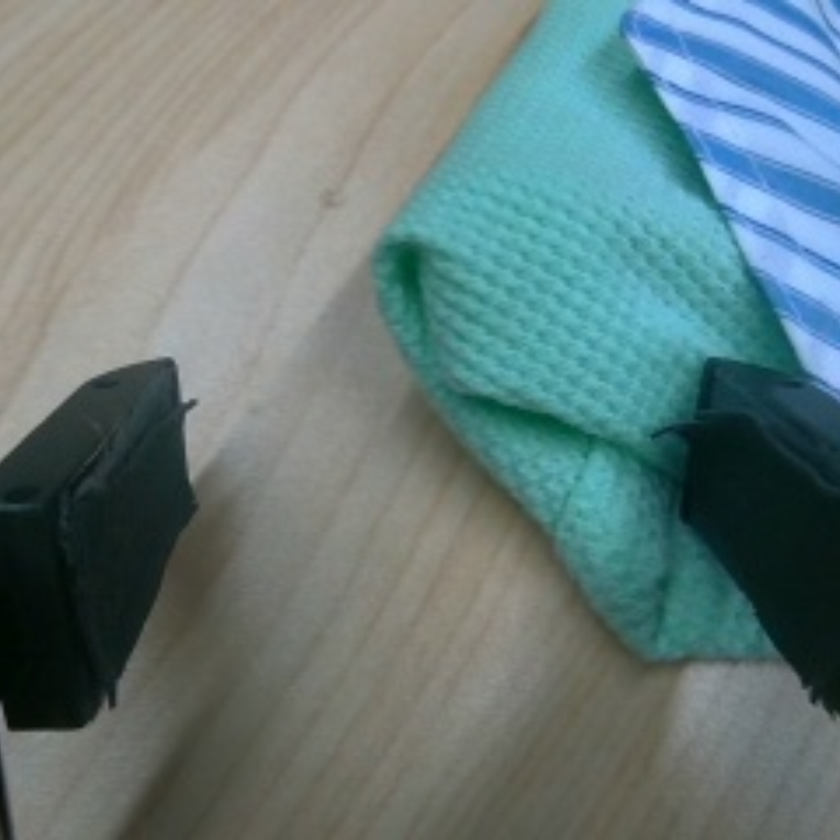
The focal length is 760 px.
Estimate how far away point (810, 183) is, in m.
0.100
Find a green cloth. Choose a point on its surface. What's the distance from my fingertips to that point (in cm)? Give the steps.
Where the fingertips would meet: at (453, 434), depth ~ 11.2 cm
Green cloth: at (572, 330), depth ~ 9.3 cm
Forward = object depth - fingertip depth = 9.3 - 11.2 = -1.9 cm
Right of the fingertips ~ 1.3 cm
Down from the fingertips ~ -1.3 cm
Total distance = sqrt(forward**2 + right**2 + down**2) = sqrt((-1.9)**2 + 1.3**2 + (-1.3)**2) = 2.6 cm
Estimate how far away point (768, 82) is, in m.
0.105
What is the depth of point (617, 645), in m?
0.099
